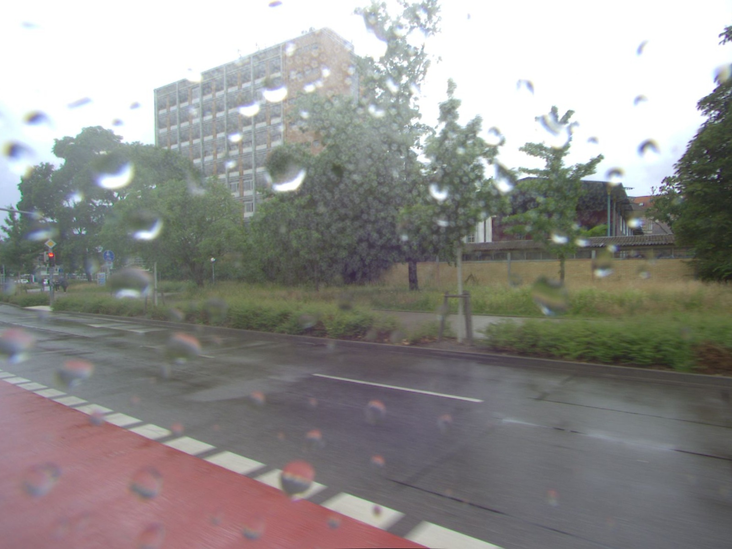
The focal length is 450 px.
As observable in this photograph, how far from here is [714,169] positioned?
1566 cm

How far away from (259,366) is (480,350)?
15.0 feet

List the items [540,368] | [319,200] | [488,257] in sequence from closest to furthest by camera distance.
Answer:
[540,368], [319,200], [488,257]

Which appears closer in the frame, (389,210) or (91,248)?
(389,210)

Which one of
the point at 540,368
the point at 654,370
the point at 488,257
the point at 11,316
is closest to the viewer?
the point at 654,370

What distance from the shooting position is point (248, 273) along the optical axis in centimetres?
5823

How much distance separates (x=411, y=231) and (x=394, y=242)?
95 centimetres

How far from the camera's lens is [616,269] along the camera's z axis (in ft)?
86.6

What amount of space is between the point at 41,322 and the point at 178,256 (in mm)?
20398

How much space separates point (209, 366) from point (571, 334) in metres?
6.86

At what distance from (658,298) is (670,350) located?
7552 mm

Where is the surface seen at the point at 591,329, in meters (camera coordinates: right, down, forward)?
(4.39, 1.02, 8.50)

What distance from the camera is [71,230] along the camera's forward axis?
57937mm

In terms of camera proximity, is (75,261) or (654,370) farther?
(75,261)

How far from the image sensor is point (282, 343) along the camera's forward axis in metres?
12.9

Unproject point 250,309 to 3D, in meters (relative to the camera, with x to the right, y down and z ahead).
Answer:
(-3.58, 1.06, 14.20)

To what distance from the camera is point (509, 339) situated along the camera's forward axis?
896 cm

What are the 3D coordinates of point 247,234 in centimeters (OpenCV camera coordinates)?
(-859, -277, 3328)

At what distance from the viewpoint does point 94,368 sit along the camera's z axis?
27.2 ft

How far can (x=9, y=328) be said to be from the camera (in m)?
15.3

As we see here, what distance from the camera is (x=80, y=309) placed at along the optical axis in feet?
73.0

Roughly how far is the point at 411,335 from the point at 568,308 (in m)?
7.31

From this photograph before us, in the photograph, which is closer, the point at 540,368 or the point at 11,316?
the point at 540,368
